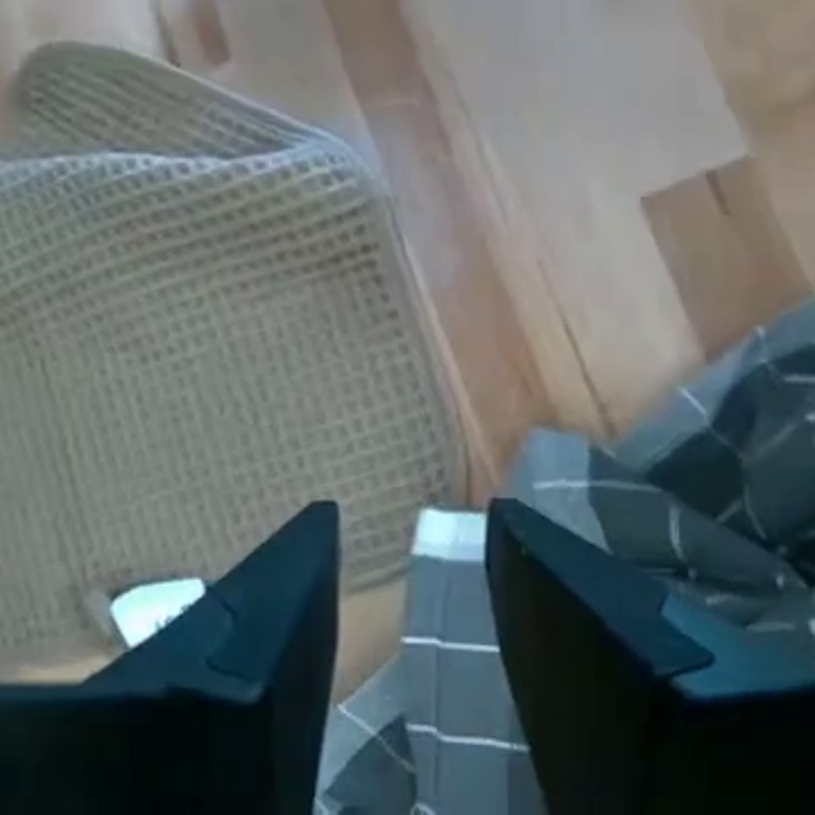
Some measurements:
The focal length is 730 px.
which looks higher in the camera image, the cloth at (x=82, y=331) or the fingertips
The cloth at (x=82, y=331)
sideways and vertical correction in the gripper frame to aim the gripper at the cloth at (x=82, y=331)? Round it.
13 centimetres left, 3 centimetres down
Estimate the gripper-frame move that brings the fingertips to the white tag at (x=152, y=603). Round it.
10 centimetres left, 13 centimetres down, 17 centimetres forward
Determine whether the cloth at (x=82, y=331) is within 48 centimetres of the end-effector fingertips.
Yes
